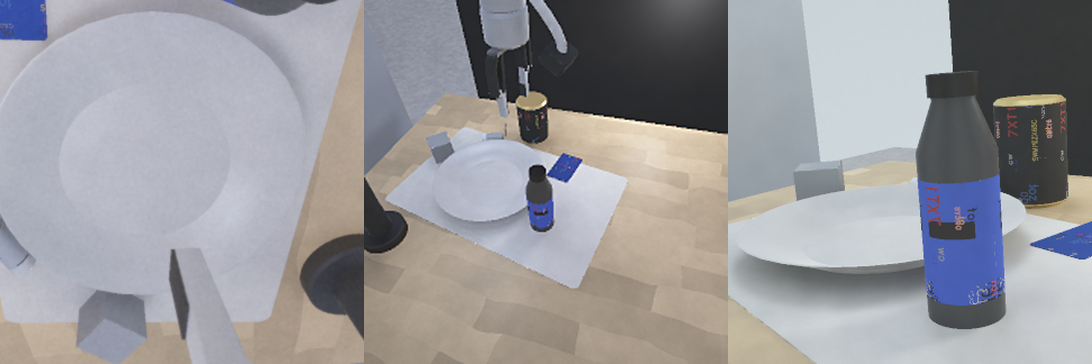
Operator: From this vantage point, how far off is the plate seen at [145, 150] (millimetres)? Answer in a sentence.
Robot: The depth is 325 millimetres.
Operator: Which one's further back, the battery seen at [7, 248] or the point at [300, 301]? Answer in a sentence.
Robot: That would be the point at [300, 301].
Operator: I'd like the distance from the camera to the point at [300, 171]. I need it in millimetres. Answer in a sentence.
Robot: I'd estimate 333 millimetres.
Operator: What's the 3D distance the block seen at [111, 326] to the point at [100, 135] (millimetres)? Answer in a sentence.
Robot: I'd say 176 millimetres.
Operator: What's the depth to the block seen at [111, 326] (millimetres)? Tell me briefly.
Robot: Roughly 357 millimetres from the viewpoint.
Operator: how far is it the plate seen at [145, 150] to the point at [300, 171]
I need it in millimetres. Tell me briefly.
Robot: Roughly 123 millimetres in a straight line.
Operator: Is the point at [48, 309] in excess of 600 millimetres from the lens? (Y/N)
Robot: N
Operator: The battery seen at [7, 248] is how far from the point at [48, 309] (millimetres)? Tell me briefly.
Robot: About 108 millimetres.
